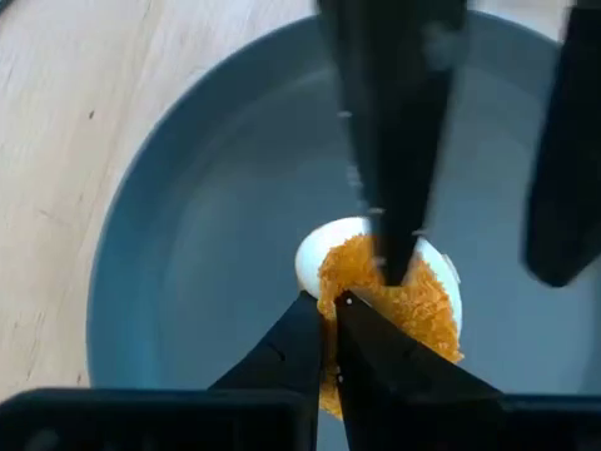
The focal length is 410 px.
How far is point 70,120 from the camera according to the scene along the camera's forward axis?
13.9cm

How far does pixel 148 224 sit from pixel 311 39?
79 mm

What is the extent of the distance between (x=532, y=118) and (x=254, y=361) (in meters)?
0.146

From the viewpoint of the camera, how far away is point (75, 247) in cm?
13.6

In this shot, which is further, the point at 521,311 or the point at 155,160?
the point at 521,311

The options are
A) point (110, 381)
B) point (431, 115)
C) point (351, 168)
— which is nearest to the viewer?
point (431, 115)

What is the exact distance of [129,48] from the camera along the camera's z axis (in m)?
0.144

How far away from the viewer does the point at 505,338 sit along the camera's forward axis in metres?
0.161

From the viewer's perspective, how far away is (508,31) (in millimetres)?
138

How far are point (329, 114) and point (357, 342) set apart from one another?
3.60 inches

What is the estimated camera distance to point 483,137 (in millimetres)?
158

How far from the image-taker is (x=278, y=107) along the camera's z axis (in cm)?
13.5

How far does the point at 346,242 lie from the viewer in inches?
4.37

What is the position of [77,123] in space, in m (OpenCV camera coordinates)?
(-0.079, -0.036, 0.139)

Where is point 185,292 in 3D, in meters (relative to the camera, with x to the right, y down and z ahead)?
(-0.038, 0.022, 0.133)

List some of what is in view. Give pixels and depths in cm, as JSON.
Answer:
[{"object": "mini orange donut", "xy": [408, 312], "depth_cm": 10.5}, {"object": "dark grey plate", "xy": [177, 238], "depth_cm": 13.5}]

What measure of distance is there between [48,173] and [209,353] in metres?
0.084
